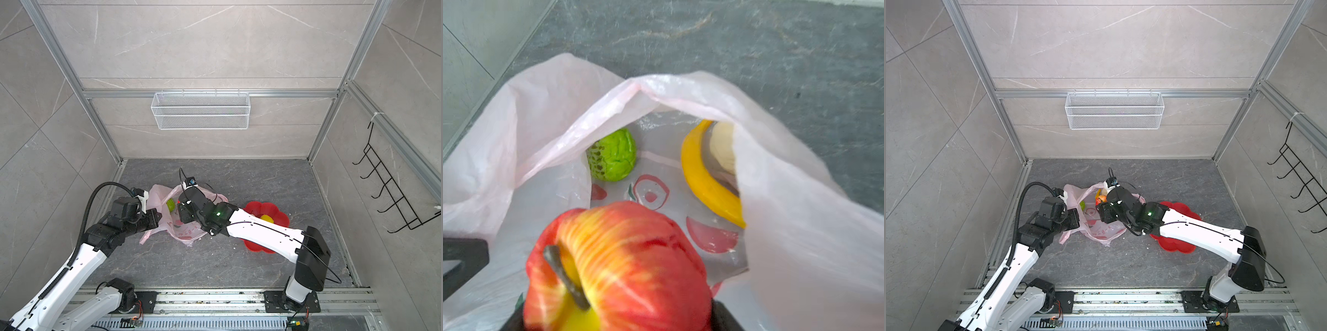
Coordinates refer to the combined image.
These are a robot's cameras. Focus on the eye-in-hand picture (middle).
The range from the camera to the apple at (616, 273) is 6.7 centimeters.
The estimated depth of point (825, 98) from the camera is 37.4 centimeters.
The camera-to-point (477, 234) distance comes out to 14.4 centimeters.
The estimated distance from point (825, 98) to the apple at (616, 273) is 39.4 centimeters.
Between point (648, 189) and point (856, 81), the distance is 30.5 centimeters.
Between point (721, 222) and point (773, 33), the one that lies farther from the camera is point (773, 33).
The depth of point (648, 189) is 34.9 centimeters.
